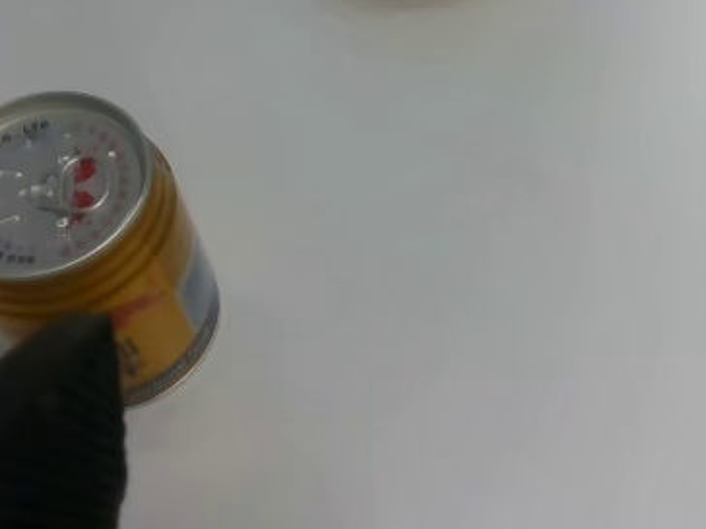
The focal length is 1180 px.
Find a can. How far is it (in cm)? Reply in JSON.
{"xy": [70, 237], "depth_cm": 31.9}
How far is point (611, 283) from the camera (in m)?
0.40
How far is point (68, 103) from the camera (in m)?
0.34
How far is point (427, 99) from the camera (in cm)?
44.7
